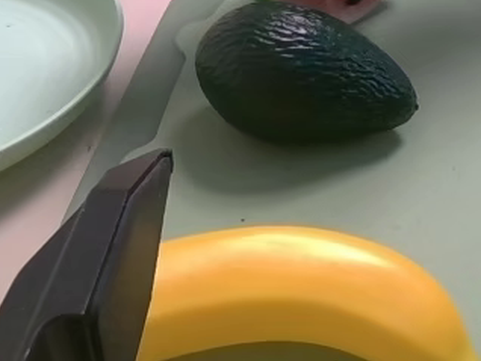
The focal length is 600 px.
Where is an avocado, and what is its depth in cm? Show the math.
Position in the image: (285, 70)
Endpoints: (306, 8), (306, 142)
Apparent size = 142 - 8 = 134 px
Real size ≈ 5.4 cm
Depth = focal length * real size / apparent size = 600 * 5.4 / 134 = 24.2 cm
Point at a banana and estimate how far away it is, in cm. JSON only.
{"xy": [328, 289], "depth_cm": 16.6}
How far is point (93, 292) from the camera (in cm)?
8.1
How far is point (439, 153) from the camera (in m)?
0.255
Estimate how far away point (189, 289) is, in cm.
16.2
